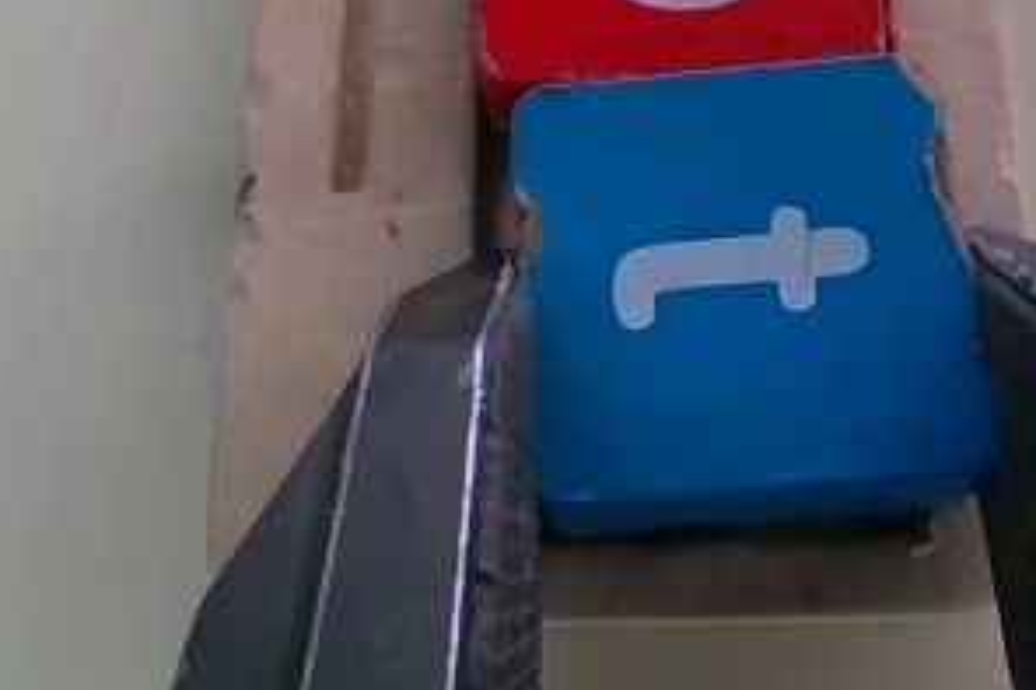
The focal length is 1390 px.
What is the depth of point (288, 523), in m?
0.068
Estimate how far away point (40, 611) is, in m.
0.102
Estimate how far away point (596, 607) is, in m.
0.099
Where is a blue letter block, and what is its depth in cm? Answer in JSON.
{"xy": [750, 278], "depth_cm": 9.4}
